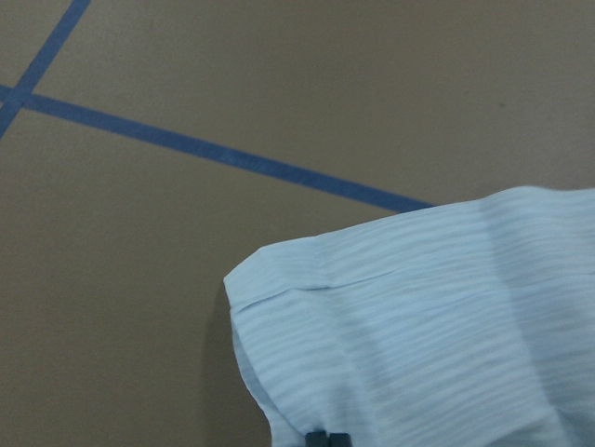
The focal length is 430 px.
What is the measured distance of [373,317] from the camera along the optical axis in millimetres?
197

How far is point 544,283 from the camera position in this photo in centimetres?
20.9

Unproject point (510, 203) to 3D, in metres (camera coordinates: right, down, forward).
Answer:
(0.110, -0.012, 0.223)

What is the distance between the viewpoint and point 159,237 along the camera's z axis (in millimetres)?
207

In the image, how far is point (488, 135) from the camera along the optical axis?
0.24 metres

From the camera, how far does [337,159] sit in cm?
23.1

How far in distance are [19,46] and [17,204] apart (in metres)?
0.10

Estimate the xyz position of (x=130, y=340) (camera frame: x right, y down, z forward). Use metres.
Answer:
(-0.073, 0.050, 0.189)

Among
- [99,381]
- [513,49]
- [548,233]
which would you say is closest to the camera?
[99,381]

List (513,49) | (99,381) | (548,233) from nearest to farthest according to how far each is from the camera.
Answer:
1. (99,381)
2. (548,233)
3. (513,49)

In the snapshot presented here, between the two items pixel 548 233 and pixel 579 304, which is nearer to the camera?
pixel 579 304

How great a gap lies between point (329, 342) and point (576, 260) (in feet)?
0.42

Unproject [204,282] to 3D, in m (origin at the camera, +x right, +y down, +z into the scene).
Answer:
(-0.044, 0.026, 0.201)

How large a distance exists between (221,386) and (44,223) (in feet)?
0.38

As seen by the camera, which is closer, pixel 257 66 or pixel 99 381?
pixel 99 381

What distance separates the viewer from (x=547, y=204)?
0.23 m

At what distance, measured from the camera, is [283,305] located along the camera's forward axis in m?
0.20

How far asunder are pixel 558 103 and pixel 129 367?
0.894 ft

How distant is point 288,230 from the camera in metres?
0.21

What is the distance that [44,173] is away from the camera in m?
0.21

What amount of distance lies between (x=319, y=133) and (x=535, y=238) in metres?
0.12

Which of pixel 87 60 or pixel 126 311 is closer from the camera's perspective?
pixel 126 311

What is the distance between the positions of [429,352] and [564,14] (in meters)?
0.25
